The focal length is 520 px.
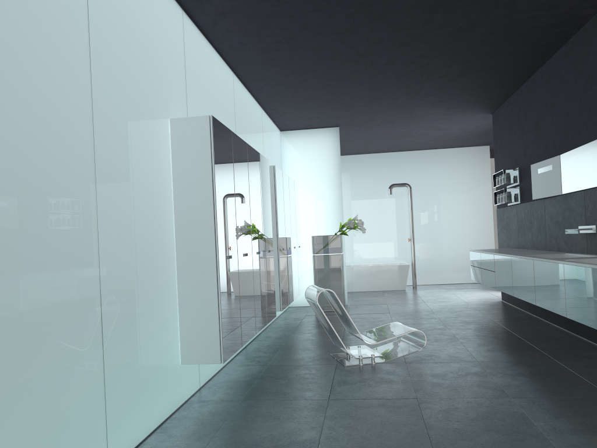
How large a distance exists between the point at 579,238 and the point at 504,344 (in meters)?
1.63

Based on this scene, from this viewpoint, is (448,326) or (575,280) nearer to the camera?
(575,280)

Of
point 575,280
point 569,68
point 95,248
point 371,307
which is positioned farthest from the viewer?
point 371,307

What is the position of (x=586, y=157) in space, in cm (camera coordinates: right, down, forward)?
(341, -92, 612)

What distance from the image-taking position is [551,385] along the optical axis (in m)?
4.68

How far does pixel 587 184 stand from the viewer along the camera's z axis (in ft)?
20.1

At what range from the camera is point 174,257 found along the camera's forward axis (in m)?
4.62

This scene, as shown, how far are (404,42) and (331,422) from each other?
4611 mm

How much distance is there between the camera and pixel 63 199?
2955 millimetres

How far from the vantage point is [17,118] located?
2.59 m

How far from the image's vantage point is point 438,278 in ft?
47.2

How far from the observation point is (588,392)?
4.43m

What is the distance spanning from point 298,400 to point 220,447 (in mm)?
1121

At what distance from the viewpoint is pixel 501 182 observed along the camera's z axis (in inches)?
368

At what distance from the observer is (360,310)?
10.0 m

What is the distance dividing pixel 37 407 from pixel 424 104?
27.4ft

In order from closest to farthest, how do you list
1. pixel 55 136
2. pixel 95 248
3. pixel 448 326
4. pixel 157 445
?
pixel 55 136, pixel 95 248, pixel 157 445, pixel 448 326

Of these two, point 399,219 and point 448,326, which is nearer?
point 448,326

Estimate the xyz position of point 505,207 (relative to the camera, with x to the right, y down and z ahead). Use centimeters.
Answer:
(393, -52, 979)

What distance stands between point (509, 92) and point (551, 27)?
2.88 metres

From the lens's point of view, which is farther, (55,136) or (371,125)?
(371,125)

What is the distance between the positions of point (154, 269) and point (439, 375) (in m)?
2.99

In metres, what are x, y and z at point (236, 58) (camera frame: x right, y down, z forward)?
(-0.79, -2.27, 6.61)
